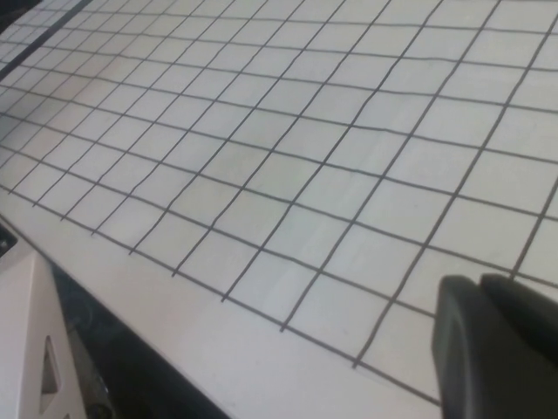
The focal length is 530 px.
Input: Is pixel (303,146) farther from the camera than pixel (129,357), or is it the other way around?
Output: pixel (303,146)
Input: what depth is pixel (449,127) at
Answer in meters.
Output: Depth: 0.349 meters.
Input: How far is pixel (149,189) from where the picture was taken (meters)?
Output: Maybe 0.415 meters.
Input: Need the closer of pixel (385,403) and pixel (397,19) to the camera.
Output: The nearer one is pixel (385,403).
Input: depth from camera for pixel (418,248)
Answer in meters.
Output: About 0.296 meters.
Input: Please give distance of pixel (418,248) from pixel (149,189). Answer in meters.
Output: Somewhere around 0.218 meters.
